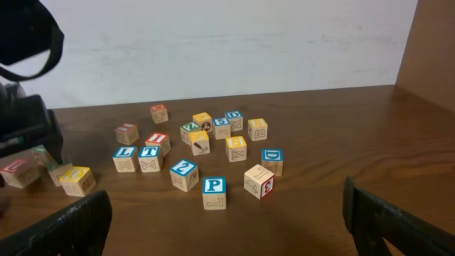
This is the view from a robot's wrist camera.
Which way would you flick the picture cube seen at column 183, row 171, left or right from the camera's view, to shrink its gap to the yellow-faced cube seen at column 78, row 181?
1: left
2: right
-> 1: left
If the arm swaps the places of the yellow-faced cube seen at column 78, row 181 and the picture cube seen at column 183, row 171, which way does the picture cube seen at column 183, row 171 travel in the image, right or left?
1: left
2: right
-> 1: left
